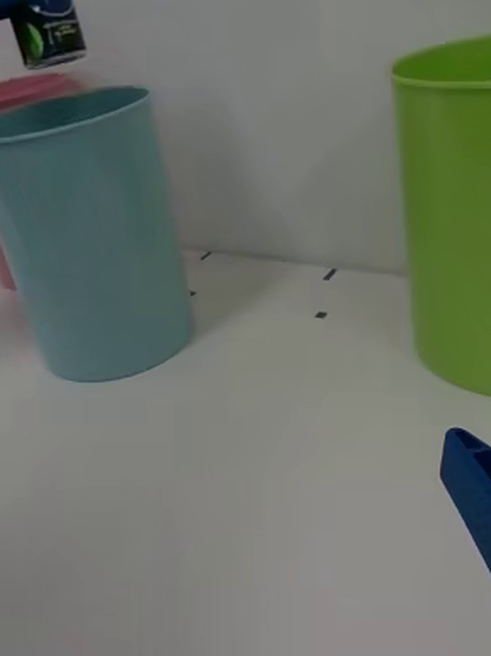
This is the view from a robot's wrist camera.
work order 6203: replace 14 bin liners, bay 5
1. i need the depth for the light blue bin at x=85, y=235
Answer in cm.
50.2 cm
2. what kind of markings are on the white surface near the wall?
small dark dashes and squares
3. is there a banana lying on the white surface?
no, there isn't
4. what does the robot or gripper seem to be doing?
sorting items into colored bins
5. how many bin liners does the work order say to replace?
it says to replace 14 bin liners.
